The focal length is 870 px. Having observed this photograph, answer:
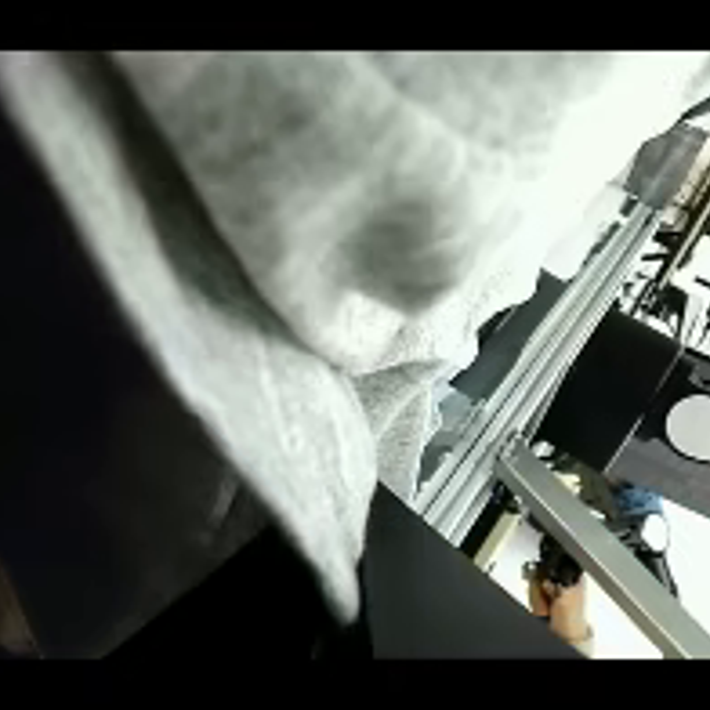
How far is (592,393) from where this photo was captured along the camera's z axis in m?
0.737

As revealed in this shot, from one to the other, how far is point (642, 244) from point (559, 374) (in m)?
0.187

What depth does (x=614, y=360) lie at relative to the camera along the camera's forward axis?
0.724 m

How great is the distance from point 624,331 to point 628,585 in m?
0.243

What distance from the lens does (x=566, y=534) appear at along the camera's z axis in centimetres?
58.6

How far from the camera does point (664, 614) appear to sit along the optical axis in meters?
0.559

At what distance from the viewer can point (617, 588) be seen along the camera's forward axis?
0.568m

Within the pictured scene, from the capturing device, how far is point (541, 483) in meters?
0.609

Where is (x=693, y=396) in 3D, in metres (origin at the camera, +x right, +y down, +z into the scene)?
(0.272, 0.033, 0.700)

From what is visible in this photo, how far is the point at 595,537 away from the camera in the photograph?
1.928 feet

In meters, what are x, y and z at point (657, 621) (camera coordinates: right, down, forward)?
(0.192, 0.169, 0.552)

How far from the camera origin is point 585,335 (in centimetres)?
70.6

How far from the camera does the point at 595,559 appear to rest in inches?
22.57

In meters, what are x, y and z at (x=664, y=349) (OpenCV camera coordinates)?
(0.256, -0.004, 0.723)
